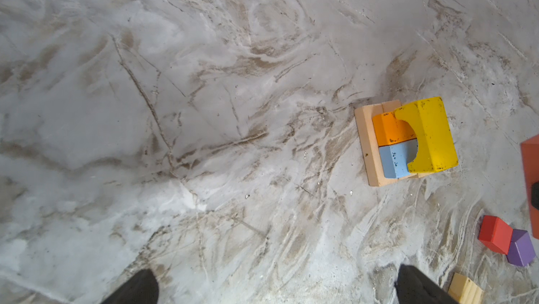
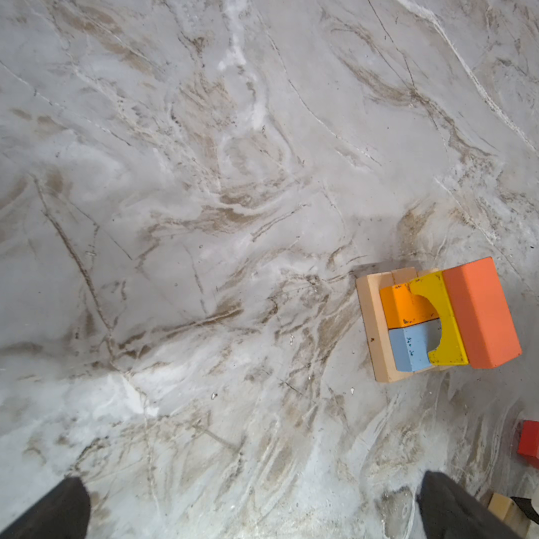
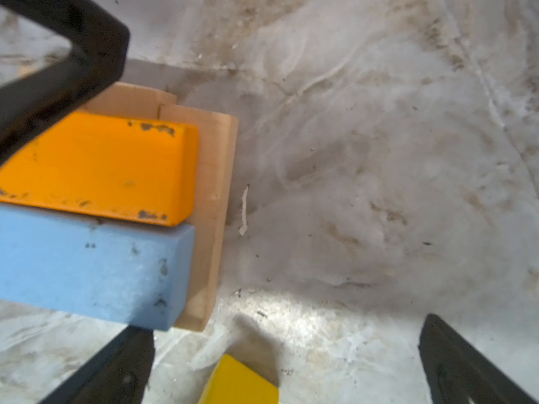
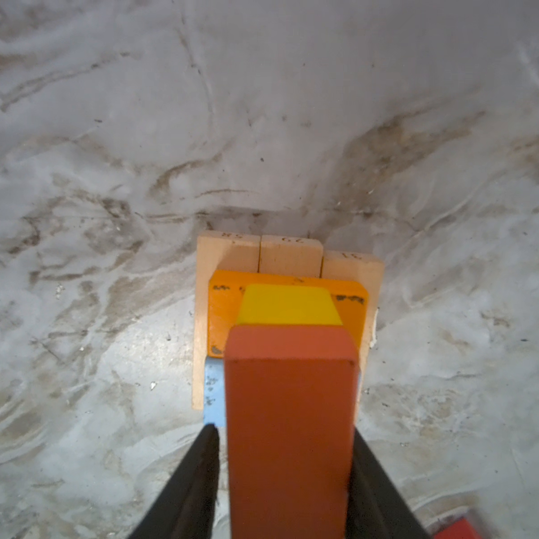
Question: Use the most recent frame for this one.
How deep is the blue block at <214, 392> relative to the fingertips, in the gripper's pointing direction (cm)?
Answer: 2.3 cm or so.

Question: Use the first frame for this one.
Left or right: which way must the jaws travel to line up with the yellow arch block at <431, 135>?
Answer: Hmm, right.

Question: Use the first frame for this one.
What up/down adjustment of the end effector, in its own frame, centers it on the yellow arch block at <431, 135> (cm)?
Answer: I'd say 0.3 cm up.

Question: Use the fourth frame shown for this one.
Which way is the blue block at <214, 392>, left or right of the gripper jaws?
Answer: My answer: left.

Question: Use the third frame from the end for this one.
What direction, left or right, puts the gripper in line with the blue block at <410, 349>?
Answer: Right, as far as I can tell.

